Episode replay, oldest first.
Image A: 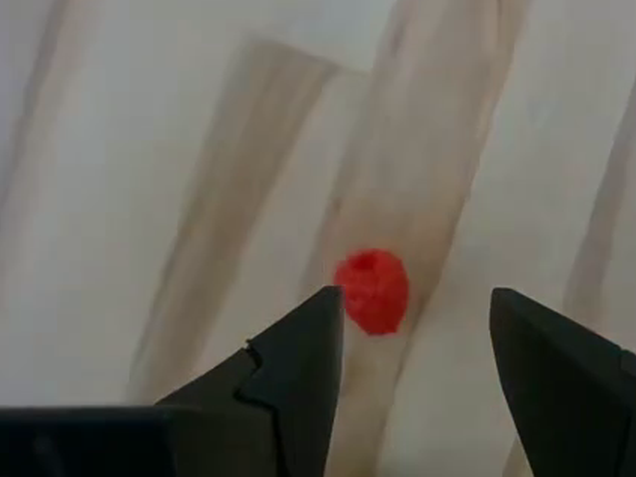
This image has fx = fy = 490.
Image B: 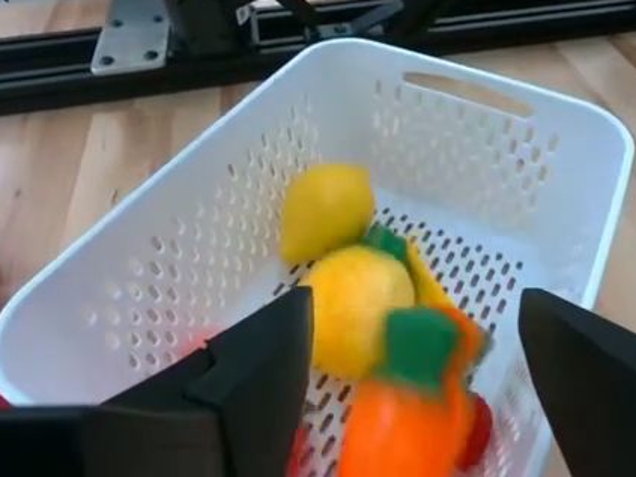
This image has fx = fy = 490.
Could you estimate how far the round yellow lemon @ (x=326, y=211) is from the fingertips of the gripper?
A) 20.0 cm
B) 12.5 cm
B
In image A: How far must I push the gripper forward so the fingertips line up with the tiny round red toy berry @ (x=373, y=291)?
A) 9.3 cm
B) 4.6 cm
B
